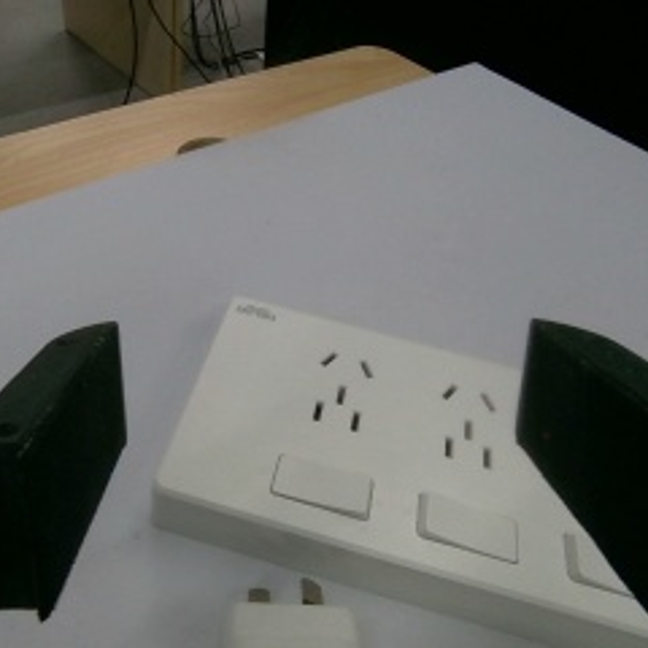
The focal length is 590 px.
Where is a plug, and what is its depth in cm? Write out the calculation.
Position in the image: (268, 625)
Edge pixels: (230, 612), (349, 612)
Span in pixels = 349 - 230 = 119 px
True span ≈ 2.9 cm
Distance = focal length * true span / span in pixels = 590 * 2.9 / 119 = 14.4 cm
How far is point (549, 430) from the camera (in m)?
0.101
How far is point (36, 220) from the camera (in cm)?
28.0
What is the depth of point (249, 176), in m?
0.327
